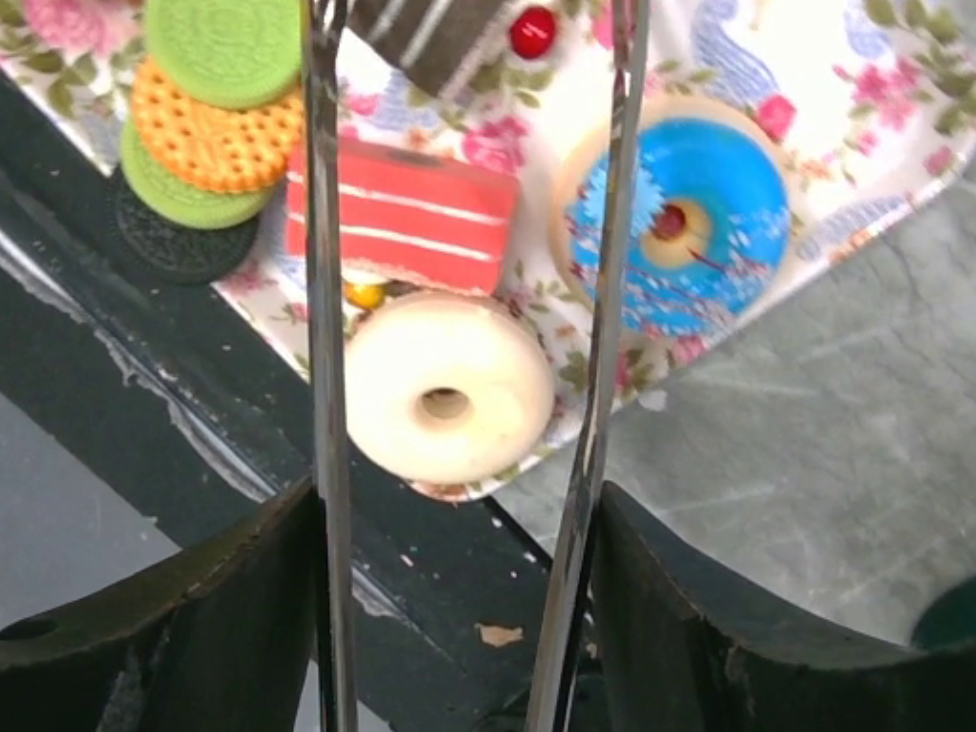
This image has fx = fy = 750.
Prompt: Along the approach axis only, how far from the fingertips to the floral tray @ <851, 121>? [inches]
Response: 4.9 in along the approach axis.

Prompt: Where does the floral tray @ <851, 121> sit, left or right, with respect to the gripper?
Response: Easy: right.

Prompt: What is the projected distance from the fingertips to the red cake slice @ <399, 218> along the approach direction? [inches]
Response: It's 3.9 in.

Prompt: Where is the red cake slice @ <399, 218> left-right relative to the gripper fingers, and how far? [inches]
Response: I'd say 0.8 in left.

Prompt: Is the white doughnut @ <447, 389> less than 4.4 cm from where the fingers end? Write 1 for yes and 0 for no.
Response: 0

